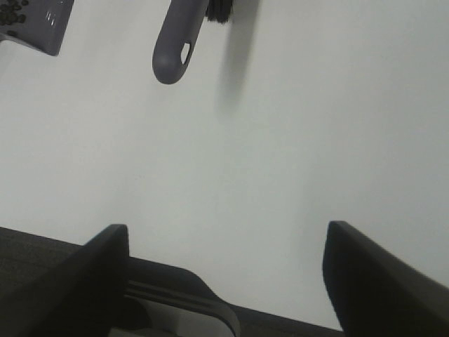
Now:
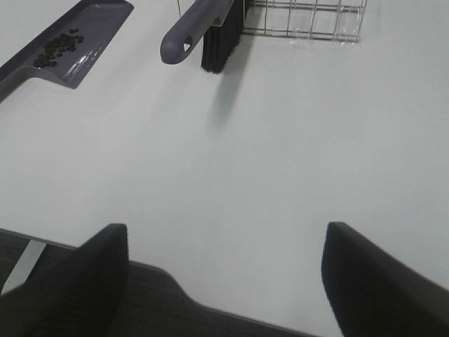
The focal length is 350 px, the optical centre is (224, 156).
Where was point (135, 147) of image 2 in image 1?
[141, 136]
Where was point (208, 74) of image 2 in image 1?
[211, 25]
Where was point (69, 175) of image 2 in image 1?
[78, 174]
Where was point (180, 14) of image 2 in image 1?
out of view
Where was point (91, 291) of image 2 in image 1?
on the gripper
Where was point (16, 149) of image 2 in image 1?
[15, 144]
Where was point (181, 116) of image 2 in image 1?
[186, 92]
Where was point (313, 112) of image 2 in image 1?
[342, 77]
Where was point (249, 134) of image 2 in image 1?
[267, 113]
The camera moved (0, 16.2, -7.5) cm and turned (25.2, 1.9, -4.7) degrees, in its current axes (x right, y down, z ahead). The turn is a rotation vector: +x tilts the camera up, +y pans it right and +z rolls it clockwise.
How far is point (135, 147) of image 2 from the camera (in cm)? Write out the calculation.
Match in image 1: (141, 136)
Lens distortion: small
With the camera's turn undone = (141, 136) rotated by (-25.2, -1.9, 4.7) degrees = (117, 289)
Disparity in y = 289 - 147 = 142 px
Pixels from centre = 289 - 156 = 133 px
Depth = (focal length · move down - pixels from centre · move ahead) / disparity = (350 · 16.2 - 133 · (-7.5)) / 142 = (5670 - (-997.5)) / 142 = 6667.5 / 142 = 47.0 cm
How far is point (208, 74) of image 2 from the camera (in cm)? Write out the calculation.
Match in image 1: (211, 25)
Lens distortion: small
With the camera's turn undone = (211, 25) rotated by (-25.2, -1.9, 4.7) degrees = (204, 183)
Disparity in y = 183 - 74 = 109 px
Pixels from centre = 183 - 156 = 27 px
Depth = (focal length · move down - pixels from centre · move ahead) / disparity = (350 · 16.2 - 27 · (-7.5)) / 109 = (5670 - (-202.5)) / 109 = 5872.5 / 109 = 53.9 cm
